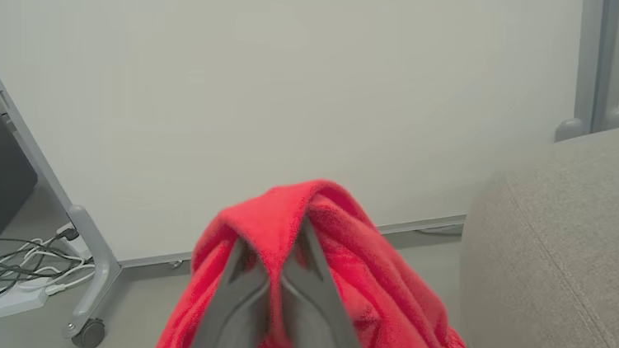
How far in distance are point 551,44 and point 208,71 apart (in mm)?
530

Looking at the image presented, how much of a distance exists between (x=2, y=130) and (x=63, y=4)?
128.3 centimetres

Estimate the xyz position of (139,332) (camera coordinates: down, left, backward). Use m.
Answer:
(0.328, 0.350, -0.793)

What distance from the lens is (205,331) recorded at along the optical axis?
2.61 inches

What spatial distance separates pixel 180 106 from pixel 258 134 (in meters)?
0.145

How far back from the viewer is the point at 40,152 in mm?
753

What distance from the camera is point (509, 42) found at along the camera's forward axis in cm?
63.9

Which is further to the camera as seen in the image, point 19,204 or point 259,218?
point 19,204

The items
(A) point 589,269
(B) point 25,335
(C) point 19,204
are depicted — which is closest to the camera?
(A) point 589,269

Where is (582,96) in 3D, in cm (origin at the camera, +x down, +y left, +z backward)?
(-12.2, -42.9, -67.7)

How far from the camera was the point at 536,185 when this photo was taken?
39.4 centimetres

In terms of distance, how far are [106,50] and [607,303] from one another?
0.715 metres

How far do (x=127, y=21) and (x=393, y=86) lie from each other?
17.41 inches

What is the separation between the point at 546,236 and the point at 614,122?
1.566 feet

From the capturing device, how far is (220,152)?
742 millimetres

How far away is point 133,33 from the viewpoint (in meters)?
0.639

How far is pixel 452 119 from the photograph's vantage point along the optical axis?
70.2 centimetres

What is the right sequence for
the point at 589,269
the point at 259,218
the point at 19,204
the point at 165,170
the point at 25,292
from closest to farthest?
the point at 259,218 → the point at 589,269 → the point at 165,170 → the point at 25,292 → the point at 19,204

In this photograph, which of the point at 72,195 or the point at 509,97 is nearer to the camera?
the point at 509,97

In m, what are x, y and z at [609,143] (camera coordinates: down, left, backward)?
(-0.029, -0.283, -0.406)

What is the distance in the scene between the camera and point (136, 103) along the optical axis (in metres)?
0.697

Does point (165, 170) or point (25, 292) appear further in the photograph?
point (25, 292)

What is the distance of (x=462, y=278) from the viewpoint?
1.645ft
